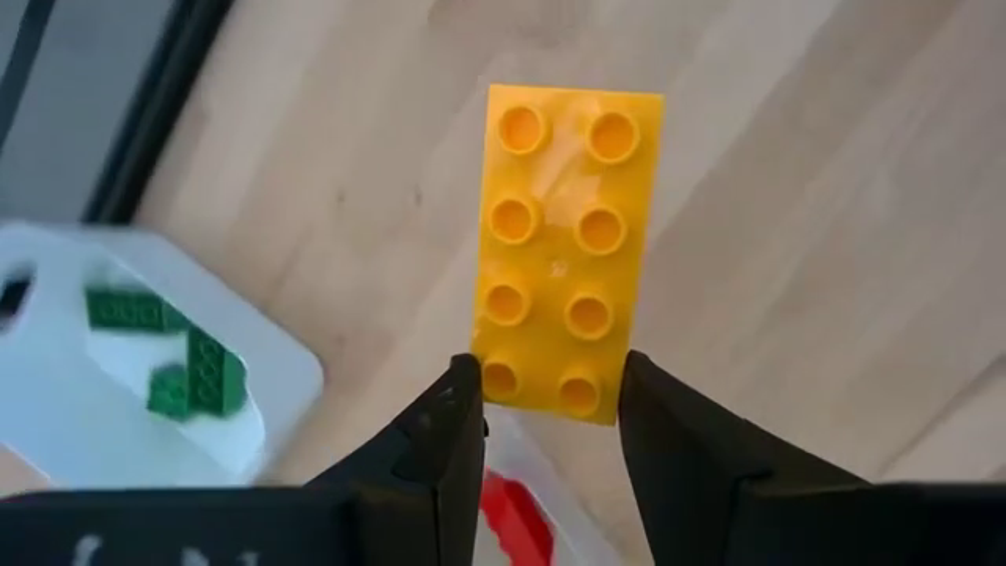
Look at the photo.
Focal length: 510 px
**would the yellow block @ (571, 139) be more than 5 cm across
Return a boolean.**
false

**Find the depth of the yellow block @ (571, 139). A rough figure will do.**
9 cm

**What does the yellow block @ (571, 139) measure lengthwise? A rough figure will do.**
6 cm

